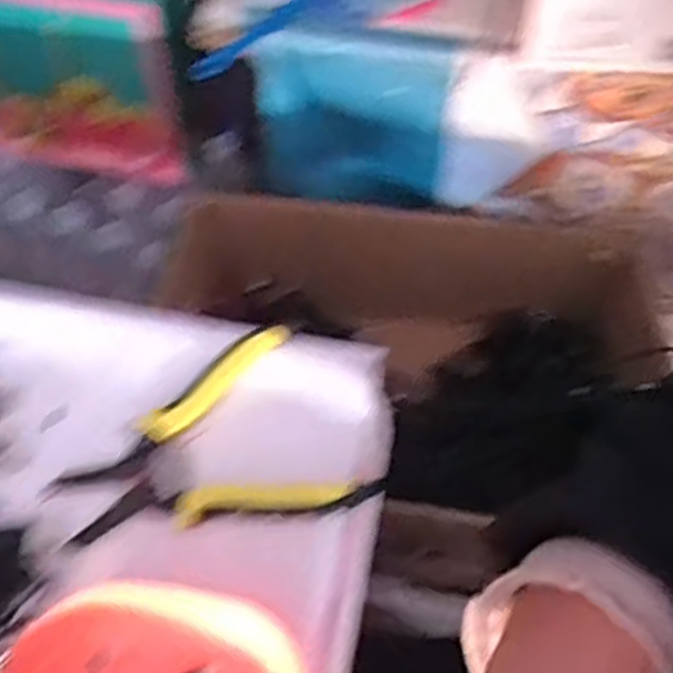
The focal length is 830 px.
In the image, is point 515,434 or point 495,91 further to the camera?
point 515,434

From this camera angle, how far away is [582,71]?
581 mm

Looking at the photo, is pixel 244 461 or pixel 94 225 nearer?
pixel 244 461

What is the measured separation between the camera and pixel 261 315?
33.61 inches

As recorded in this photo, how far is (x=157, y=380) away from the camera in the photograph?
482 millimetres

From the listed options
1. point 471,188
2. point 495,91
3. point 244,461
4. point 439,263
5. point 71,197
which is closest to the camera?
point 244,461

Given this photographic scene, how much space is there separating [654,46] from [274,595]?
426 millimetres

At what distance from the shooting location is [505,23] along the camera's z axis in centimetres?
61.3

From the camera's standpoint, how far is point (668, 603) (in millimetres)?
278

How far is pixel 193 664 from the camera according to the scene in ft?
1.323

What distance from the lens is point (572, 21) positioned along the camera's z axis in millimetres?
543

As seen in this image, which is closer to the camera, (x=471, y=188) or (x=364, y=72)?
(x=364, y=72)

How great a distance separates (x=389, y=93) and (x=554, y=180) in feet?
0.530

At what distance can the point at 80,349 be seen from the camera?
1.604ft

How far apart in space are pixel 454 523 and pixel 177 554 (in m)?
0.255

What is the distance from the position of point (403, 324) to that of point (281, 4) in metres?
0.355

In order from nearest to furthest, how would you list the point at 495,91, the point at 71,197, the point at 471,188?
the point at 495,91 < the point at 471,188 < the point at 71,197

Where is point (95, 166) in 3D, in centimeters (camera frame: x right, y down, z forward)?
(-27.4, -19.4, 92.6)

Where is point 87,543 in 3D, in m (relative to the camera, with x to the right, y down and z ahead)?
(-0.130, 0.108, 0.433)

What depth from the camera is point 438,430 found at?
2.787 ft

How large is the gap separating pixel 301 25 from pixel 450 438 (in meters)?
0.436

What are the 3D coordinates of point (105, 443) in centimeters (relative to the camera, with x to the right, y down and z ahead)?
(-12.8, 5.9, 46.0)

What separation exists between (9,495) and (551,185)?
1.592 feet
